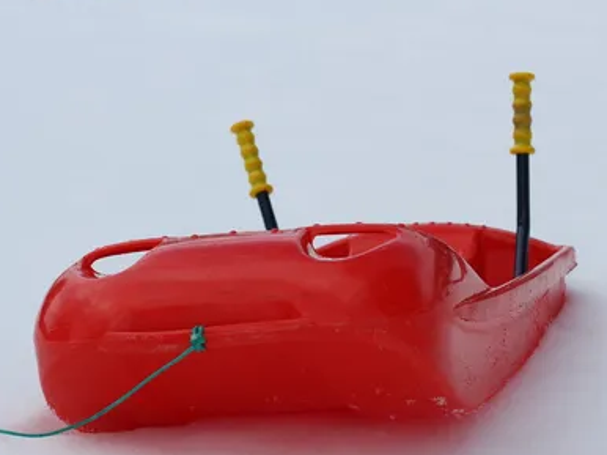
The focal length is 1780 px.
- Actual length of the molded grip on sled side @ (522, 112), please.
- 0.1 meters
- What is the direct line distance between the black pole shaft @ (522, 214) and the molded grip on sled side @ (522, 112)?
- 0.2 meters
